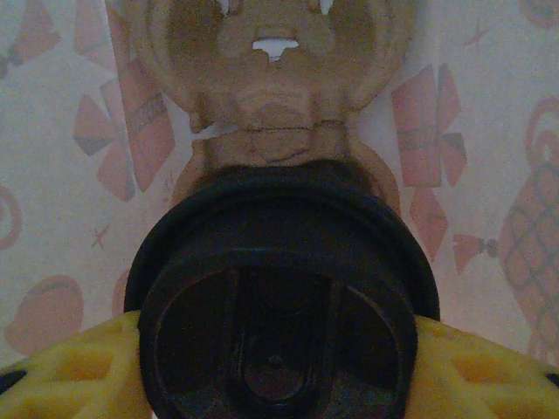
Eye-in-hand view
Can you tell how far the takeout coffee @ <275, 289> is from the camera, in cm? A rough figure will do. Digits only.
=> 9
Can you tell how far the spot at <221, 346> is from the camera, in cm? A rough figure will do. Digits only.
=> 8
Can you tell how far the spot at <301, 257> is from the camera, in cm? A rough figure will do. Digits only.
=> 7
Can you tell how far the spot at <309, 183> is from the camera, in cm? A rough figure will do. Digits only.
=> 8
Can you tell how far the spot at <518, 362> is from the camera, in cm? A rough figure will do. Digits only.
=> 6
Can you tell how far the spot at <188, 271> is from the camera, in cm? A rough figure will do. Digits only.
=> 7
